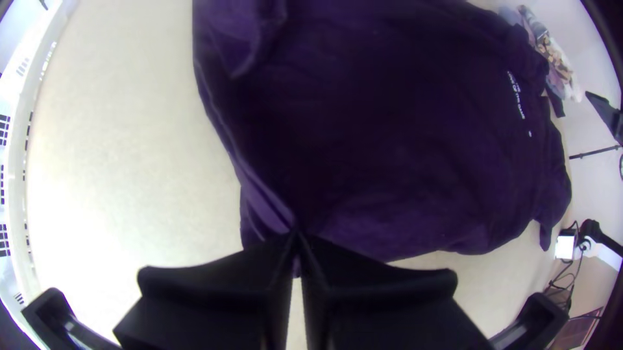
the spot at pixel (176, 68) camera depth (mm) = 144
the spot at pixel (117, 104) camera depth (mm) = 134
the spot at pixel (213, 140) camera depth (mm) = 143
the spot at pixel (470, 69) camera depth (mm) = 178
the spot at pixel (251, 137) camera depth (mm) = 143
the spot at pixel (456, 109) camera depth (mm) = 171
